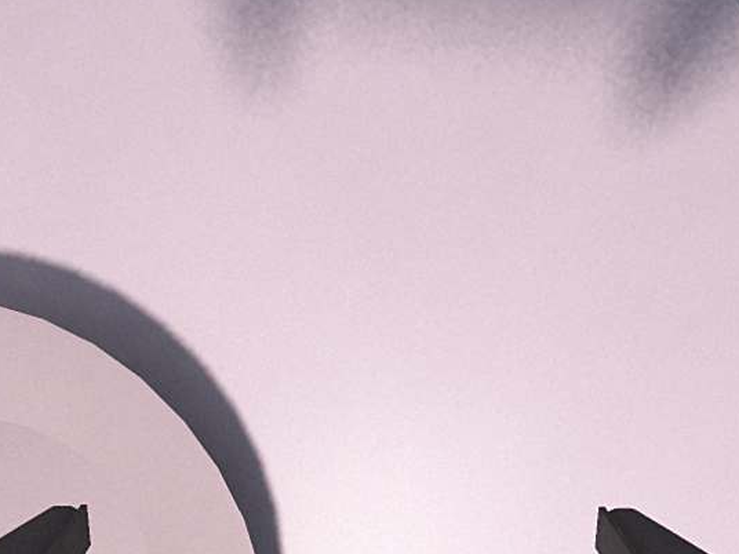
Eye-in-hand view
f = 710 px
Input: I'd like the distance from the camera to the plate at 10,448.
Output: In camera coordinates, the plate at 10,448 has a depth of 23.3 centimeters.
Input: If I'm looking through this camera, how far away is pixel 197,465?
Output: As far as I can tell, pixel 197,465 is 21.0 centimeters from the camera.
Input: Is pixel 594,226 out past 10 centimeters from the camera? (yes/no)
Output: Yes
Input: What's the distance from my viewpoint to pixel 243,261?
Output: In camera coordinates, pixel 243,261 has a depth of 22.0 centimeters.
